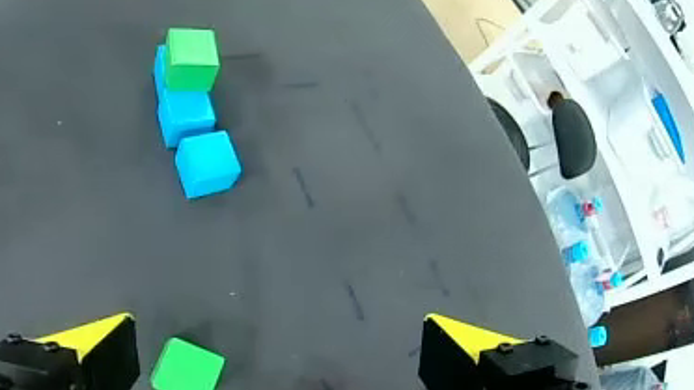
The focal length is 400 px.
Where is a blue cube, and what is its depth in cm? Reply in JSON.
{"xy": [209, 167], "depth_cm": 23.2}
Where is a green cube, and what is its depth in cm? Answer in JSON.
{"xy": [189, 368], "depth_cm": 18.0}
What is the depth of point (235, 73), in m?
0.306
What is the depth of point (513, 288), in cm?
33.5
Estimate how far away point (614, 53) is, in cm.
96.7
